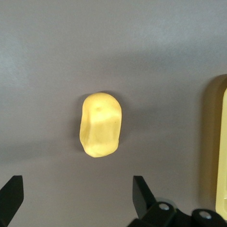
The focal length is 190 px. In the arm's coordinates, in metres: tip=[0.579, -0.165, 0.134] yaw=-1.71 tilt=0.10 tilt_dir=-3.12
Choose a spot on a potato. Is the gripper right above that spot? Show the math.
Potato: pixel (100, 125)
Spot straight below the gripper: (81, 147)
Error right in the image ≈ 0.027 m
Error up in the image ≈ 0.035 m
Image right, in the arm's axes = (cos(yaw), sin(yaw)) = (cos(-1.71), sin(-1.71)) = (-0.139, -0.990)
Image up, in the arm's axes = (-sin(yaw), cos(yaw)) = (0.990, -0.139)
Move = error right * image right + error up * image up = 0.027 * (-0.139, -0.990) + 0.035 * (0.990, -0.139) = (0.031, -0.032) m
Goal = tip + move = (0.579, -0.165) + (0.031, -0.032) = (0.610, -0.197) m
Length of the move = sqrt(0.031^2 + (-0.032)^2) = 0.045 m
Lined up (within 0.02 m)? 0.045 >= 0.02, so no
